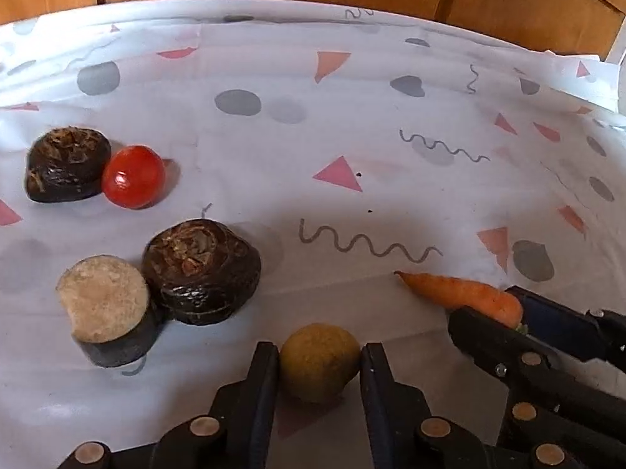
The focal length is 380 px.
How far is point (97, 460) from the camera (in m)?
0.060
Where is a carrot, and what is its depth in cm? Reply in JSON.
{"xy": [464, 293], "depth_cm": 14.8}
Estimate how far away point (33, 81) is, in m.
0.212
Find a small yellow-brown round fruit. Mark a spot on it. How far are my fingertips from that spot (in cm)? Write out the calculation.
Where the fingertips would meet: at (315, 352), depth ≈ 13.1 cm
Small yellow-brown round fruit: at (321, 362), depth ≈ 10.7 cm
Ahead = object depth − fingertip depth = 10.7 − 13.1 = -2.4 cm
Right of the fingertips ≈ 0.2 cm
Down from the fingertips ≈ -0.3 cm
Total distance = √(ahead² + right² + down²) = √((-2.4)² + 0.2² + (-0.3)²) = 2.4 cm
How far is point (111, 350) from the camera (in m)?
0.103
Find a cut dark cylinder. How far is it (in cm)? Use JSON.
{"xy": [109, 311], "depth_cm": 10.4}
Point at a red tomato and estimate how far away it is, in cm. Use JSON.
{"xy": [134, 177], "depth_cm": 15.0}
